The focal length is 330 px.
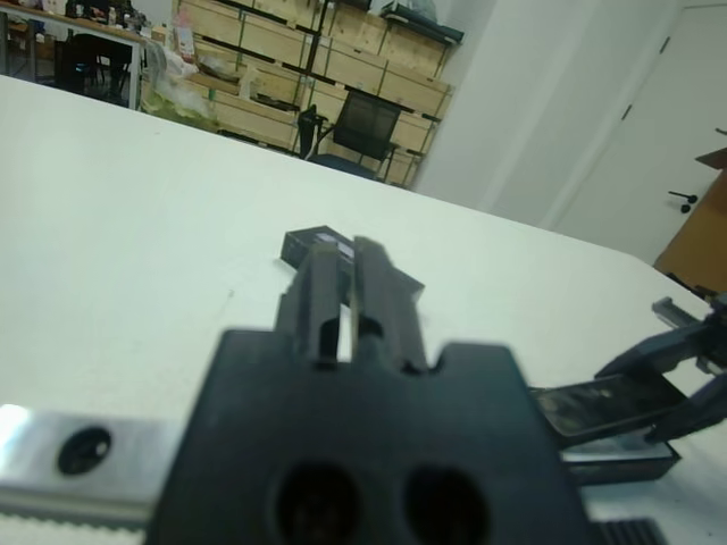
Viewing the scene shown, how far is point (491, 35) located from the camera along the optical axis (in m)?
2.37

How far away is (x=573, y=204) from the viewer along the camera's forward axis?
2.74 meters

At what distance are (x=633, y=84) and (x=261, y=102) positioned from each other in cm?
279.9

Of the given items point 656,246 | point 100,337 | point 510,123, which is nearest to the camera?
point 100,337

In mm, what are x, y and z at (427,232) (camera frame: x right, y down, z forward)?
(123, -61, 491)

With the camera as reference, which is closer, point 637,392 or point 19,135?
point 637,392

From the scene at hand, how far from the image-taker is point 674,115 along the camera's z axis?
6.893ft

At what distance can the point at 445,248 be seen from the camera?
452mm

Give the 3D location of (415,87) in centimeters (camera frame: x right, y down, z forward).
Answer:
(55.6, -144.4, 259.9)

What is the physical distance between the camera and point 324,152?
8.978 feet

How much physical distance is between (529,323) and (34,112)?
2.104 feet

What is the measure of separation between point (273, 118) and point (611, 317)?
2574mm

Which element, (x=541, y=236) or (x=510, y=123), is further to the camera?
(x=510, y=123)

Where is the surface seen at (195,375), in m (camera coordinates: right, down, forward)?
(-0.072, 0.050, 0.164)

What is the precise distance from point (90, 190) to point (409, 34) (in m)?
3.14

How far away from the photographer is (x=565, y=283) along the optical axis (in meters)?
0.48

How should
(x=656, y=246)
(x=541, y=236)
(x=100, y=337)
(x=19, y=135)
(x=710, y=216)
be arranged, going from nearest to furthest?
(x=100, y=337) → (x=19, y=135) → (x=541, y=236) → (x=710, y=216) → (x=656, y=246)

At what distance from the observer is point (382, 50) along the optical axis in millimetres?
2727

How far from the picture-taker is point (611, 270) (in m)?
0.64

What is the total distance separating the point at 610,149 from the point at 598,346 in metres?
3.00

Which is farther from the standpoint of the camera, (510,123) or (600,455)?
(510,123)

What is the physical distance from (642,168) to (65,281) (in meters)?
3.10

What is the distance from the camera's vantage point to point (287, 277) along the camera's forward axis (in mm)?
267
